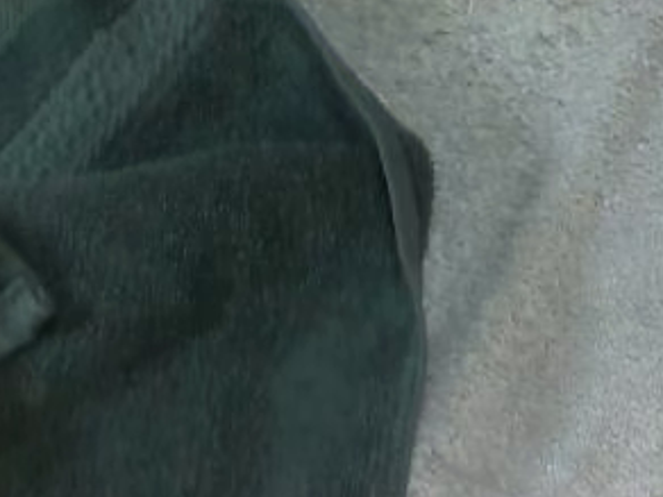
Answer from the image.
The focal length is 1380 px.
What is the direct line distance between pixel (605, 57) and the towel at (162, 300)? (Unit: millimetres) Use a full sentence. -> A straight line from pixel (605, 57) to the towel at (162, 300) would be 128 millimetres long.
Tell me the distance from the viewpoint to pixel (512, 268). (Unit: millimetres) Use a full sentence. -> Pixel (512, 268) appears at a camera distance of 331 millimetres.
Estimate the camera's range to pixel (643, 1). (Unit: millimetres) Use a full sentence. -> The depth of pixel (643, 1) is 357 millimetres.
Is pixel (1, 207) nearer than 400 millimetres to the camera or not? -> yes
In this picture, how far from the camera is the towel at (162, 300)? (Unit: millimetres) Use a full sentence. -> The scene depth at the towel at (162, 300) is 324 millimetres.
